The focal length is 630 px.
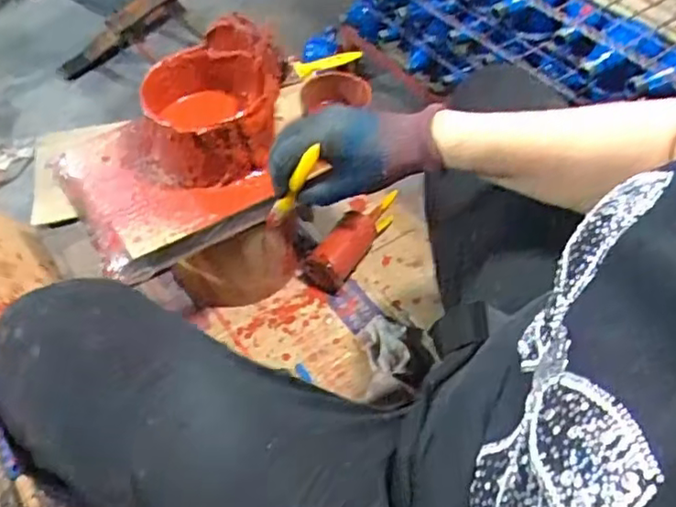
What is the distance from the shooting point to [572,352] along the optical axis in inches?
10.15

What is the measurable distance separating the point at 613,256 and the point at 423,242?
80.7 cm

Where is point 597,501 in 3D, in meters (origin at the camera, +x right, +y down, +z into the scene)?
(0.082, 0.078, 0.199)

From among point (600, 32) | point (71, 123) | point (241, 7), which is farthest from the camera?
point (241, 7)

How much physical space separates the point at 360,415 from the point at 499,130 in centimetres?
25.2

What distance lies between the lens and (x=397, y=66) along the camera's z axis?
124.1 centimetres

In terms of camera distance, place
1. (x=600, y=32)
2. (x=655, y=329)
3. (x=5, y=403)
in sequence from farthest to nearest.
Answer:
(x=600, y=32) → (x=5, y=403) → (x=655, y=329)

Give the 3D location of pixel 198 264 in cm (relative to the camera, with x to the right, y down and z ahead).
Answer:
(-20.5, 1.7, 92.5)

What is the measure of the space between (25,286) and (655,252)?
86.8 centimetres

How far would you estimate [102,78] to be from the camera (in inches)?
56.15

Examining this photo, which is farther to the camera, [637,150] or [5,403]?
[637,150]

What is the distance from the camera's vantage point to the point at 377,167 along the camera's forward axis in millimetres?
522

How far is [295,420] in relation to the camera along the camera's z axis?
439 millimetres

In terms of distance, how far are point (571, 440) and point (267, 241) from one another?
0.79 meters

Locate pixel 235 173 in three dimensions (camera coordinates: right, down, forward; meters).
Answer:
(-0.137, -0.108, 0.845)

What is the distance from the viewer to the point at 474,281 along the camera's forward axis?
1.902 feet

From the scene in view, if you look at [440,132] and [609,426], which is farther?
[440,132]

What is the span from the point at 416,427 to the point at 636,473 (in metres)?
0.26

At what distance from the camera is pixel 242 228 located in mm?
850

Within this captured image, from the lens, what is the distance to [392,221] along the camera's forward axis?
1070 mm

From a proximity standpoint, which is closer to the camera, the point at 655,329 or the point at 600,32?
the point at 655,329

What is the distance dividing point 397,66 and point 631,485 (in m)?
1.14

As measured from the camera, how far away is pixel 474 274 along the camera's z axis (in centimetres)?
58.2
